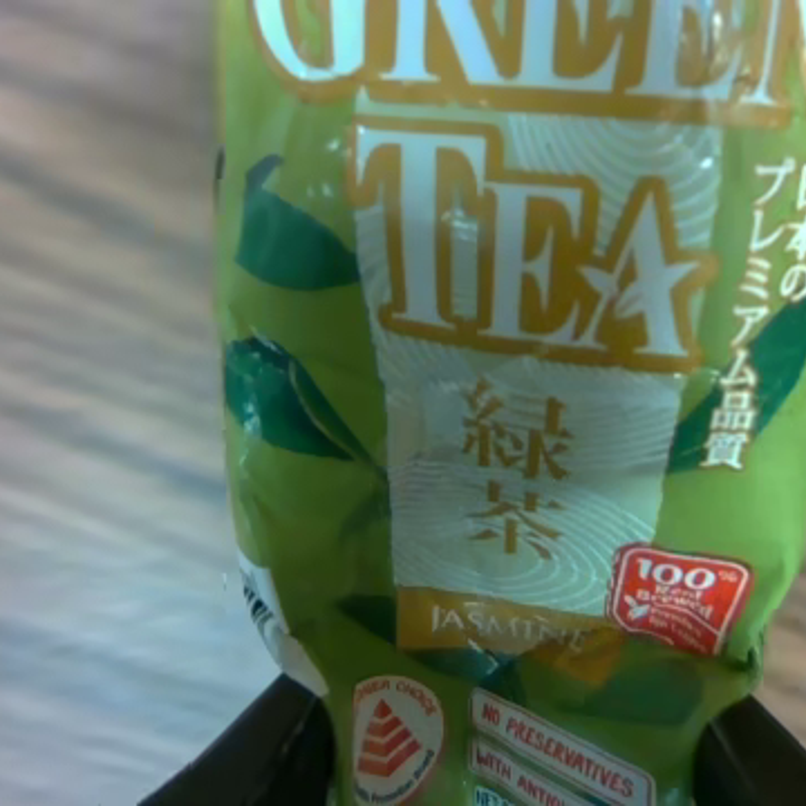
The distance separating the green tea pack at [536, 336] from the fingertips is 2.0 in.
